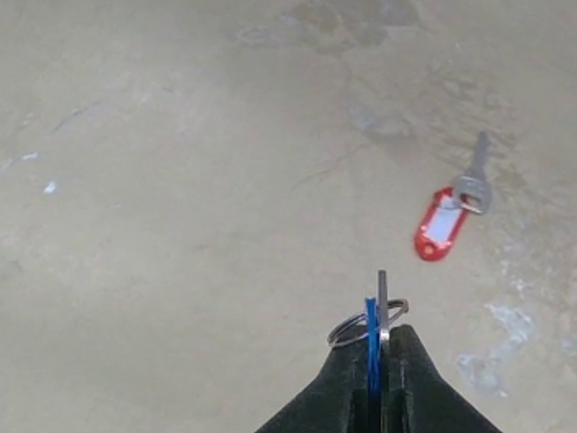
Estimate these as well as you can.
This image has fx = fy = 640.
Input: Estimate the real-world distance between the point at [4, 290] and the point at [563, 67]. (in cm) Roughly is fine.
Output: 37 centimetres
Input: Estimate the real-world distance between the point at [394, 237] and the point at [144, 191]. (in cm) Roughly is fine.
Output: 15 centimetres
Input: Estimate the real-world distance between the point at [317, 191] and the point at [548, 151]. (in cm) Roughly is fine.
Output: 15 centimetres
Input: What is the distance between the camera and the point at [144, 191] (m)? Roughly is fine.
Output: 0.39 metres
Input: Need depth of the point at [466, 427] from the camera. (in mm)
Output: 82 millimetres
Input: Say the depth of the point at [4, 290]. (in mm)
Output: 376 millimetres
